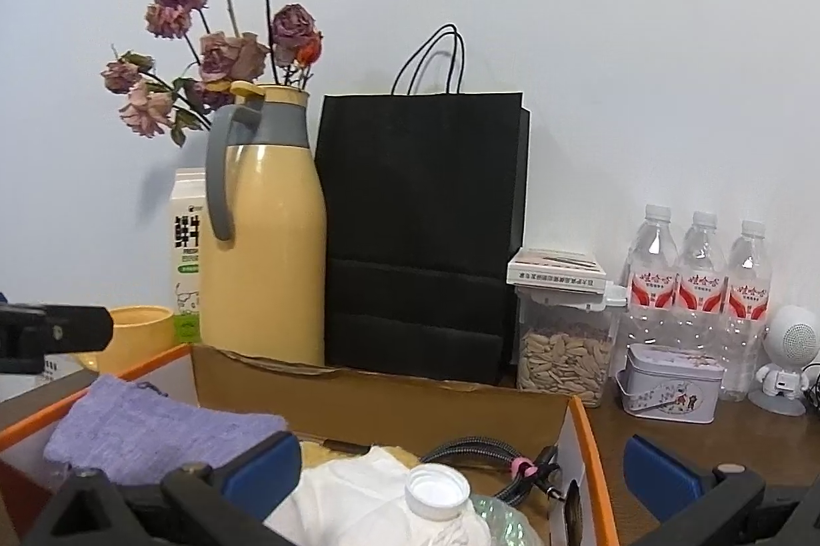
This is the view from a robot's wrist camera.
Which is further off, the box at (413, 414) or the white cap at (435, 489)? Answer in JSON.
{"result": "box"}
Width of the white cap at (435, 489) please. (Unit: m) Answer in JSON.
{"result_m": 0.030}
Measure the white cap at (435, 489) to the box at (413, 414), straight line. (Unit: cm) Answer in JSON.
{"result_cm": 15.5}
